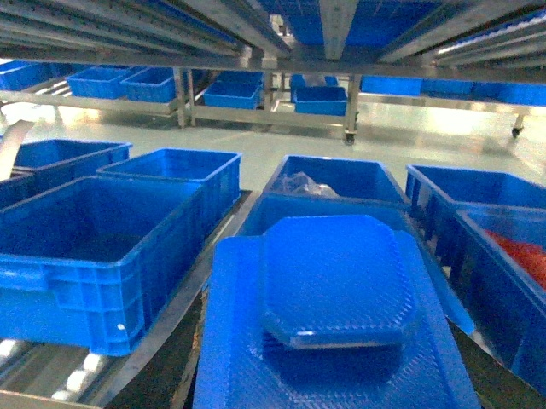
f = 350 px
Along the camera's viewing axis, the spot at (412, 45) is 69 centimeters out.
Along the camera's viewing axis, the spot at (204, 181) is 87 centimeters out.
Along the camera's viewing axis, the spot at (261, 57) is 104 centimeters out.
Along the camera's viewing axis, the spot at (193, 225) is 78 centimeters out.
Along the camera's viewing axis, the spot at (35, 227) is 69 centimeters out.
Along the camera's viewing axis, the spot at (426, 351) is 6 centimeters out.
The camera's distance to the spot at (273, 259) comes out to 7 centimeters.
